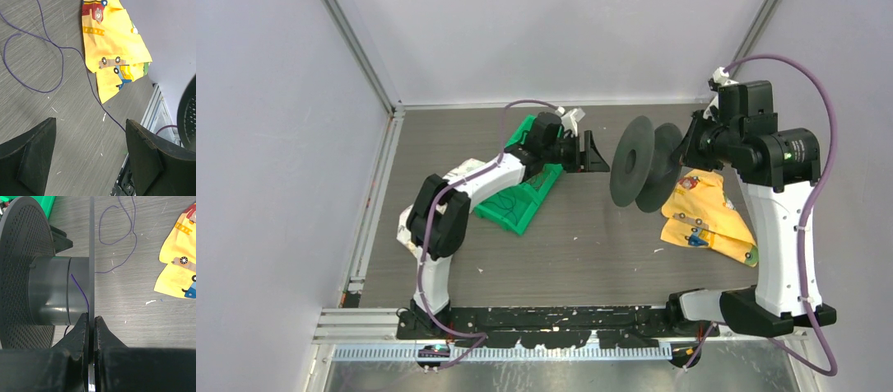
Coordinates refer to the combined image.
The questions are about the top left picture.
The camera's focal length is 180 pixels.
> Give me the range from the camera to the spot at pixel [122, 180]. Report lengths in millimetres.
~461 millimeters.
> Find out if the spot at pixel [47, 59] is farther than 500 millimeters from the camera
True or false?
False.
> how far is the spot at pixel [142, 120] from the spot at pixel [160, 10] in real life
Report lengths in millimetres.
~337 millimeters.
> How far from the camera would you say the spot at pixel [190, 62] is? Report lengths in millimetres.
~582 millimeters.
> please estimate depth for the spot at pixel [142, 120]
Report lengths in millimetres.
~585 millimeters.
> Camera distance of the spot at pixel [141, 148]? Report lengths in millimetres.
~99 millimeters.
